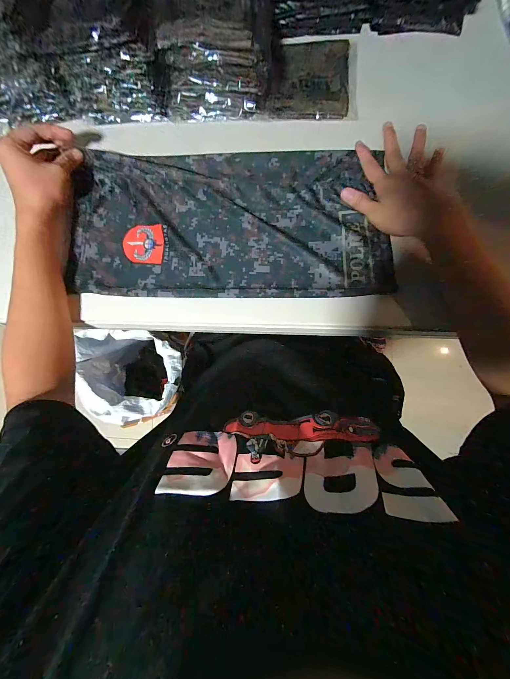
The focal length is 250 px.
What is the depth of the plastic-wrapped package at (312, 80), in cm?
38.4
